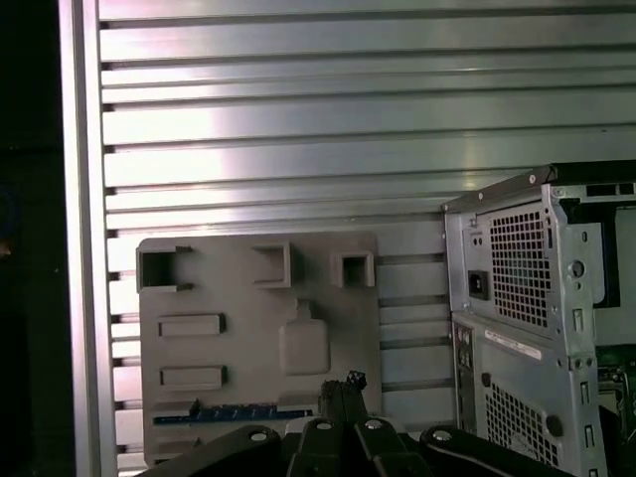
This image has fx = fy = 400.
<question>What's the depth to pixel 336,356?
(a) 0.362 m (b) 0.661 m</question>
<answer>a</answer>
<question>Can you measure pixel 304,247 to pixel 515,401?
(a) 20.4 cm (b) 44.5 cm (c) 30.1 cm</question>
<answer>a</answer>
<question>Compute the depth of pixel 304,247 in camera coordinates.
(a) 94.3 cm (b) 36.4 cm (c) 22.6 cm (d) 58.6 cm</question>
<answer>b</answer>
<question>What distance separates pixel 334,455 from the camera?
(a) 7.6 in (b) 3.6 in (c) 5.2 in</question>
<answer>b</answer>
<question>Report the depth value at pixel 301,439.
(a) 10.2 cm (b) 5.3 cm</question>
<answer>a</answer>
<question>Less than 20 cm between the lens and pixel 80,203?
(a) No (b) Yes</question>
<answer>a</answer>
